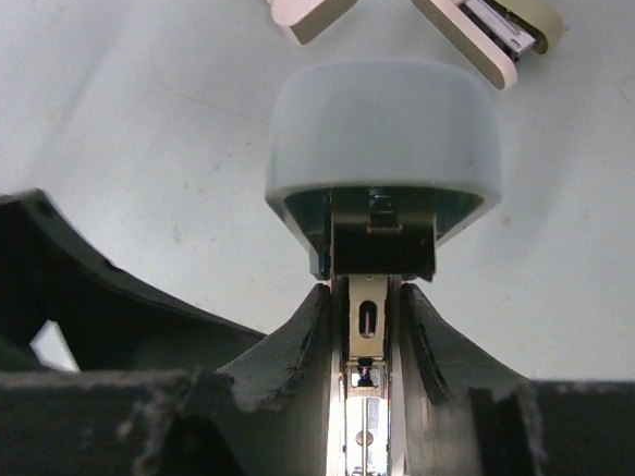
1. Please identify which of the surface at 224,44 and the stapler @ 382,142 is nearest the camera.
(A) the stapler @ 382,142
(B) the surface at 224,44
(A)
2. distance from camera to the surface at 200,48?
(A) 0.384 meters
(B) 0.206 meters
(A)
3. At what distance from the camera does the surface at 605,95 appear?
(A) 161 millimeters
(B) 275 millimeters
(B)
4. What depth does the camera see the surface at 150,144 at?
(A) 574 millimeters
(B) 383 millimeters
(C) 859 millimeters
(B)
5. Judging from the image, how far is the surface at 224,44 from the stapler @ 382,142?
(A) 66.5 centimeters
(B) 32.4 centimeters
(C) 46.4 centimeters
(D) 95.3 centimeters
(B)
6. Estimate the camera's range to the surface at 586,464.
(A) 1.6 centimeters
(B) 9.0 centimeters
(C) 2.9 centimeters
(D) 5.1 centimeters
(C)
